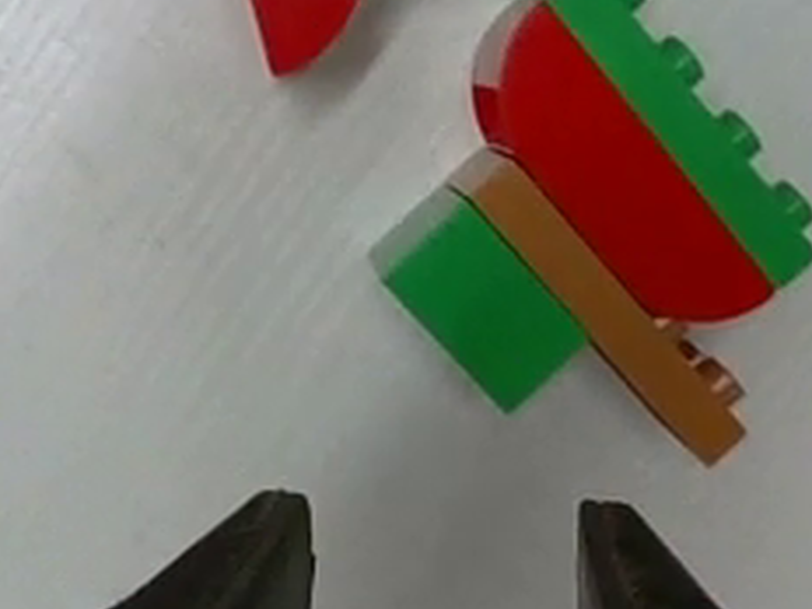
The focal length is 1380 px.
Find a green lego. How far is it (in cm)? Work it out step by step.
Location: (449, 267)
Edge pixels: (437, 337), (519, 261)
Size in pixels = sqrt((519 - 437)**2 + (337 - 261)**2) = 112 px
Actual size ~ 1.8 cm
Depth = focal length * actual size / size in pixels = 1380 * 1.8 / 112 = 22.2 cm
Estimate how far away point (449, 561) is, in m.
0.269
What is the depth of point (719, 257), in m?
0.231
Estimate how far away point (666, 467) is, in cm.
27.1
